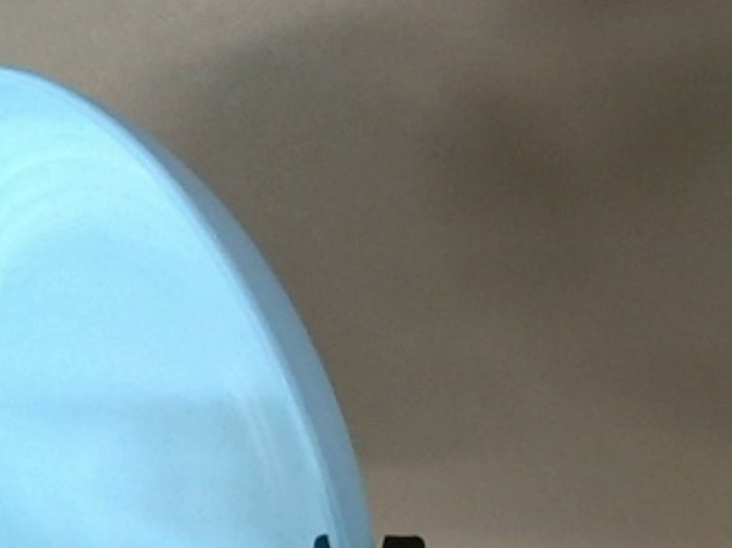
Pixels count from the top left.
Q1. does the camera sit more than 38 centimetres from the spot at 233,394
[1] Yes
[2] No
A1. [2] No

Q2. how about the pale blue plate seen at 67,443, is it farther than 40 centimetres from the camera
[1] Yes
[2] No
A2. [2] No

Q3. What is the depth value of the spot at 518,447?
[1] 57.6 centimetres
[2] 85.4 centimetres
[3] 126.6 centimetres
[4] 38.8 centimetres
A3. [4] 38.8 centimetres

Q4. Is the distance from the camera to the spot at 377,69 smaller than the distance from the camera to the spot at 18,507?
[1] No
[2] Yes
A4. [1] No

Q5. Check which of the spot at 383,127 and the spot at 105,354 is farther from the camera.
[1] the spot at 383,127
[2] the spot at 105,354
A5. [1] the spot at 383,127

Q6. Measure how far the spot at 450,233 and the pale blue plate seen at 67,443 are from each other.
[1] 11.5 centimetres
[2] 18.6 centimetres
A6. [2] 18.6 centimetres

